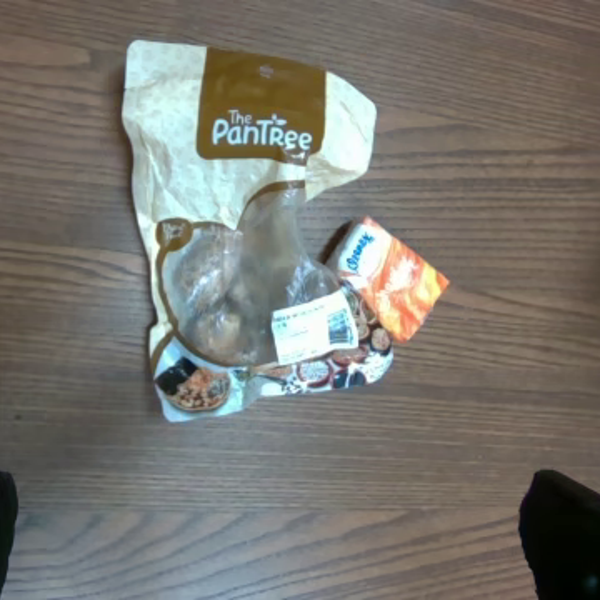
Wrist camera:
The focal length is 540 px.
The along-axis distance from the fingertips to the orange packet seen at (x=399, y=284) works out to 9.8 inches.
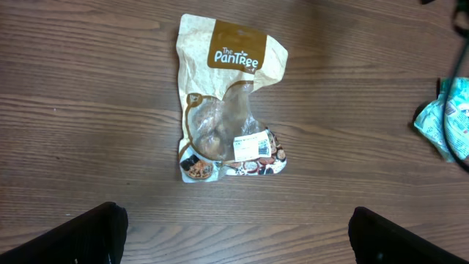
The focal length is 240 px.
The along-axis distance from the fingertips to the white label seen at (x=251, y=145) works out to 7.7 inches.
